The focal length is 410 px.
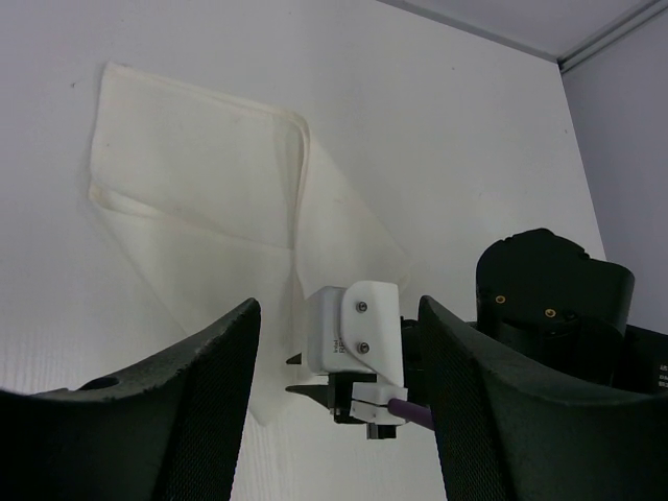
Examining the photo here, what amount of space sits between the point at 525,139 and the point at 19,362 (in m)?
0.703

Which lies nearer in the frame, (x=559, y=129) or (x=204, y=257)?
(x=204, y=257)

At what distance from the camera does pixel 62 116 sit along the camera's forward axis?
0.345m

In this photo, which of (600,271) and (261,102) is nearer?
(600,271)

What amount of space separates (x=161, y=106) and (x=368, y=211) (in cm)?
24.1

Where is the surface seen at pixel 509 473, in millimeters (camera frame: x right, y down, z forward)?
(29, 38, 70)

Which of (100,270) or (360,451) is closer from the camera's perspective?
(100,270)

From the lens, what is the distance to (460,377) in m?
0.098

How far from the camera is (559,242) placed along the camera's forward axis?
0.666 feet

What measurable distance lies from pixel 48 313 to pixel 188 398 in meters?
0.303

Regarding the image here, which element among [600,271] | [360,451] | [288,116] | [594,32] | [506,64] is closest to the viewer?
[600,271]

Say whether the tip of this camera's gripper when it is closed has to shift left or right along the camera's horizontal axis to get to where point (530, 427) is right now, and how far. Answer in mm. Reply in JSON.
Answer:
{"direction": "right", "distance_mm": 31}

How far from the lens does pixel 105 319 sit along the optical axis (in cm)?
32.9

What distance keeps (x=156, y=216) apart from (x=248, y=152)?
11.5cm

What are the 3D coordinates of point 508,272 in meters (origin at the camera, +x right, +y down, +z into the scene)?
(0.083, 0.010, 0.201)

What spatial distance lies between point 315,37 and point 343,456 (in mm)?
476

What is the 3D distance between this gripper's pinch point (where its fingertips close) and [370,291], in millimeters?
57

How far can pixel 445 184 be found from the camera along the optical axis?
549 millimetres

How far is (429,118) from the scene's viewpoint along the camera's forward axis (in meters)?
0.563

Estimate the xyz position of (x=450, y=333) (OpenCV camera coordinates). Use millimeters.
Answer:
(29, 21, 108)

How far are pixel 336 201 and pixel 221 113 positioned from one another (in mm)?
151

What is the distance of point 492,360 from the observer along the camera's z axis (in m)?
0.089

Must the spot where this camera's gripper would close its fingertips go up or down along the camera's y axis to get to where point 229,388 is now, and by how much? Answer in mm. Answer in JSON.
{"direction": "down", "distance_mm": 18}

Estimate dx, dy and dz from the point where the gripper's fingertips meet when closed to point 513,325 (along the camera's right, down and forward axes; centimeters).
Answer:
(8.3, 1.6, 4.3)

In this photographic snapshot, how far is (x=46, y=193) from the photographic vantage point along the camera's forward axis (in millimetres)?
328

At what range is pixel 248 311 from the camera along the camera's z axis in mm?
131

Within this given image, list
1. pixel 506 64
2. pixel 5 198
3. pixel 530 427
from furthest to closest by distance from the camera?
pixel 506 64
pixel 5 198
pixel 530 427
